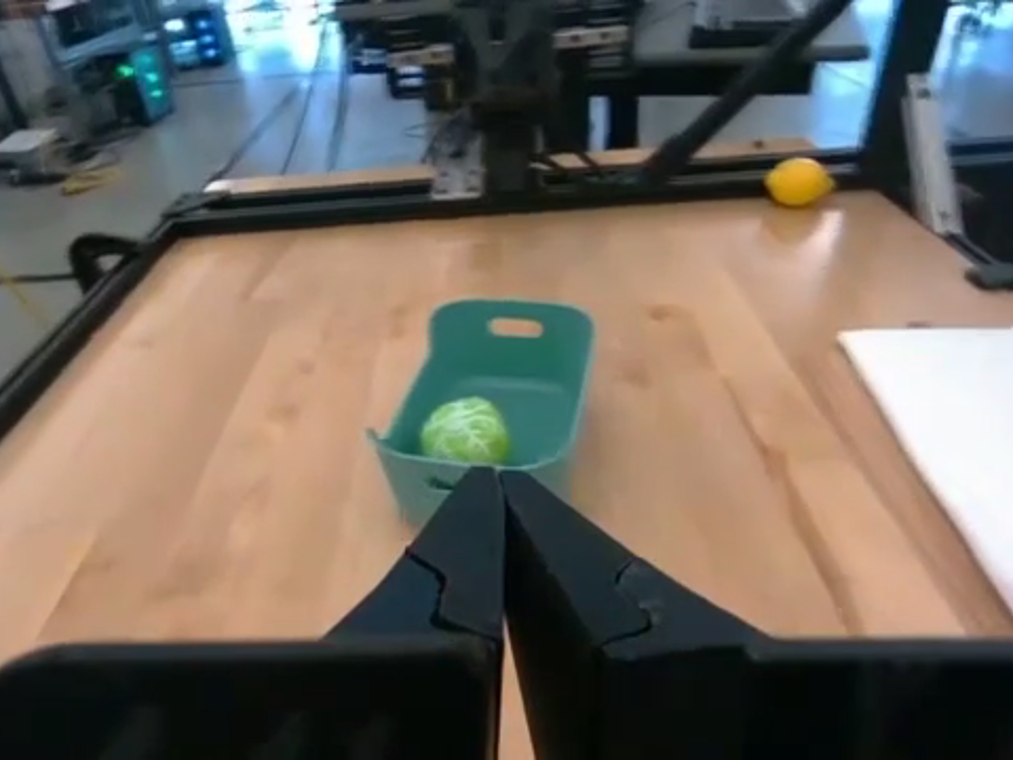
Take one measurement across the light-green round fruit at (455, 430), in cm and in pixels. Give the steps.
Real size ~ 4.5 cm
Endpoints: (423, 430), (507, 430)
Size in pixels = 507 - 423 = 84 px
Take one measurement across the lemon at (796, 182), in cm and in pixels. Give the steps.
Real size ~ 5.9 cm
Endpoints: (765, 182), (832, 182)
Size in pixels = 832 - 765 = 67 px
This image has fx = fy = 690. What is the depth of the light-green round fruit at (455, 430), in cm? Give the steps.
Depth = focal length * real size / size in pixels = 690 * 4.5 / 84 = 37.0 cm
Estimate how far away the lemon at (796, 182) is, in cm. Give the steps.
Depth = focal length * real size / size in pixels = 690 * 5.9 / 67 = 60.8 cm
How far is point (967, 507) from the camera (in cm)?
33.2
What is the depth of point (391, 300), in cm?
57.6
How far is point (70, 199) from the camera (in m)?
3.464
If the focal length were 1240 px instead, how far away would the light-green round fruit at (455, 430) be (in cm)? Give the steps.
Depth = focal length * real size / size in pixels = 1240 * 4.5 / 84 = 66.4 cm
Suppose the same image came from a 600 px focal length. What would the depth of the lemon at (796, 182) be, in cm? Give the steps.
Depth = focal length * real size / size in pixels = 600 * 5.9 / 67 = 52.8 cm
